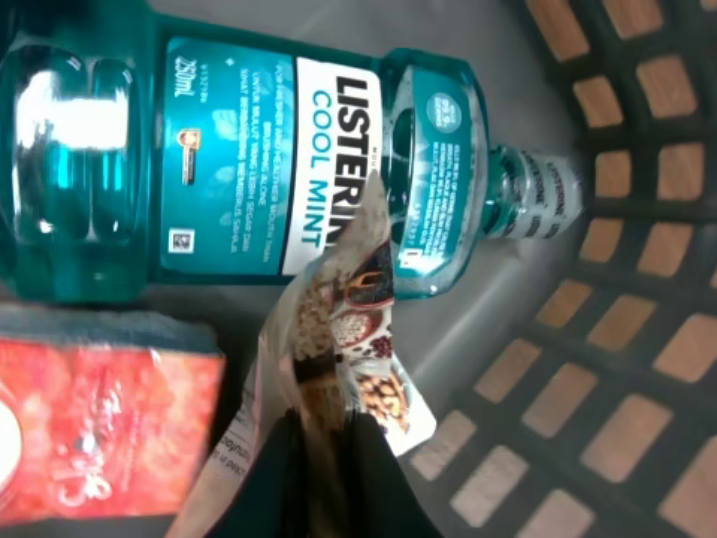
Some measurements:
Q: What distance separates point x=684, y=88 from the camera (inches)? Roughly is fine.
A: 6 inches or so.
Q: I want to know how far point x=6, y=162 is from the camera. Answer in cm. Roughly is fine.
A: Point x=6, y=162 sits about 10 centimeters away.
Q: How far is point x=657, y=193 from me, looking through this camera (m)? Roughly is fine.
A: 0.17 meters from the camera.
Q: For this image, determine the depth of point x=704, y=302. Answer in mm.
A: Approximately 153 millimeters.
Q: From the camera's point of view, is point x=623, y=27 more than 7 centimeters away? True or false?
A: true
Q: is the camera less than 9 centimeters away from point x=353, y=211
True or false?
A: false
